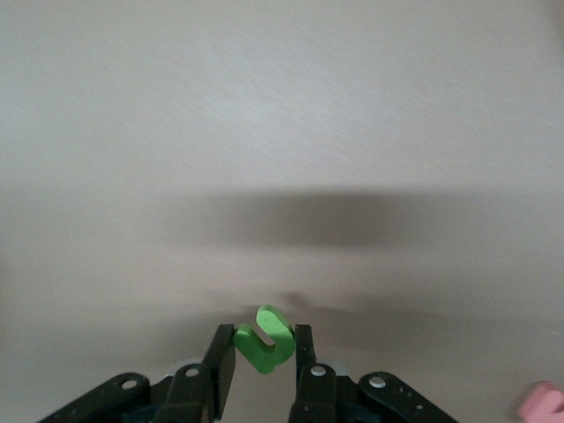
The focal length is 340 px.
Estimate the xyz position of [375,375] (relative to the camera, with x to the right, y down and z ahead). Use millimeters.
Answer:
(30, 52, 111)

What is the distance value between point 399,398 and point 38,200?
20.6cm

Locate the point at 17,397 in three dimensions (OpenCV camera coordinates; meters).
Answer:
(-0.167, 0.114, 0.212)

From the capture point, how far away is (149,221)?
18.9cm

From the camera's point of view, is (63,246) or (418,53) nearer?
(418,53)

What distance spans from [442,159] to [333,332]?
4.29 inches

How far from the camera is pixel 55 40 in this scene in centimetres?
17.8

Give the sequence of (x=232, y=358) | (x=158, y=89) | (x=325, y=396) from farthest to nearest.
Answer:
(x=158, y=89), (x=232, y=358), (x=325, y=396)

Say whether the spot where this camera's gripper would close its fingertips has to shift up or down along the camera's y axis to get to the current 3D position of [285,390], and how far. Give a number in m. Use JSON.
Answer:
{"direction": "down", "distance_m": 0.040}

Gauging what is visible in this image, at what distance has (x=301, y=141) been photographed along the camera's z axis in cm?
17.6

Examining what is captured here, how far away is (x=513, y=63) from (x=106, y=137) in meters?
0.21

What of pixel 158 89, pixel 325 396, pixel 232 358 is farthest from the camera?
pixel 158 89

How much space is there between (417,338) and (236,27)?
0.621 ft

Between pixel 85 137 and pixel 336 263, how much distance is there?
152 mm

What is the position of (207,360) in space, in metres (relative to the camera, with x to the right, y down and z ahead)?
(-0.029, 0.055, 0.127)

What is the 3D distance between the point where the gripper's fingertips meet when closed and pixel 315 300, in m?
0.04

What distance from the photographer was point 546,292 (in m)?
0.18

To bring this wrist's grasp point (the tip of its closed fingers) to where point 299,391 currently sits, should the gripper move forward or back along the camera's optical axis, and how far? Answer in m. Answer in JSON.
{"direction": "back", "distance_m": 0.060}

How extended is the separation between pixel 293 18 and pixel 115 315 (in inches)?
7.46

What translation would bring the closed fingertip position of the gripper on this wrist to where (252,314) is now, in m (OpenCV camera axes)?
(-0.008, -0.007, 0.028)

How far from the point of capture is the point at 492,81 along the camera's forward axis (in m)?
0.16

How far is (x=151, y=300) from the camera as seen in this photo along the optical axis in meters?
0.20

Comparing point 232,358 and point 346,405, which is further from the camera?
point 232,358

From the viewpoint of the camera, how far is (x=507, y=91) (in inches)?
6.46

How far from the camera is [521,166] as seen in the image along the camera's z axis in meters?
0.17

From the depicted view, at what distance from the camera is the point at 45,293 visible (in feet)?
0.66

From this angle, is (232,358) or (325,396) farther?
(232,358)
